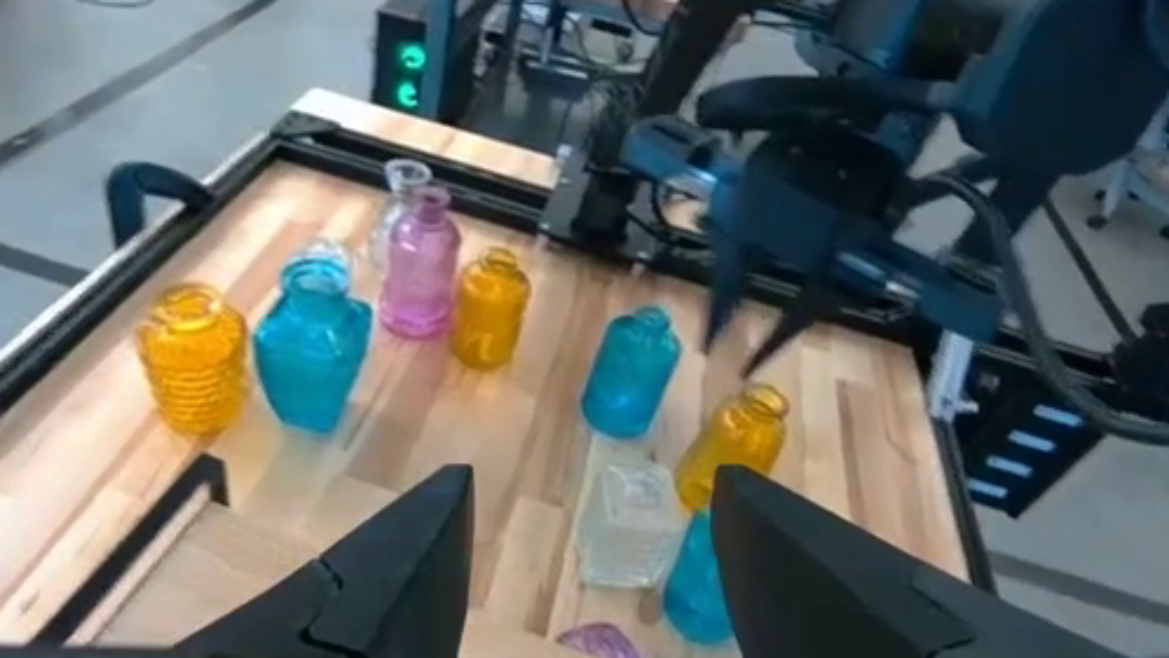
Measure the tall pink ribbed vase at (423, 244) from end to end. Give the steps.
Actual size: about 12.9 cm
Edge pixels: (411, 335), (432, 188)
Size in the image = sqrt((432 - 411)^2 + (335 - 188)^2) = 148 px
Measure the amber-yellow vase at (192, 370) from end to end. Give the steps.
Actual size: about 11.1 cm
Edge pixels: (192, 284), (192, 434)
Size in the image = 434 - 284 = 150 px
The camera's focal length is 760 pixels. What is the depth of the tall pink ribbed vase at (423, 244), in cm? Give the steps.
Depth = focal length * actual size / size in the image = 760 * 12.9 / 148 = 66.2 cm
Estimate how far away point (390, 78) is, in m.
2.32
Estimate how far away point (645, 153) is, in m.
0.36
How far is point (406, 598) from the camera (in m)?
0.07
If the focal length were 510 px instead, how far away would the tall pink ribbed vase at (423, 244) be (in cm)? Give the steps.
Depth = focal length * actual size / size in the image = 510 * 12.9 / 148 = 44.5 cm
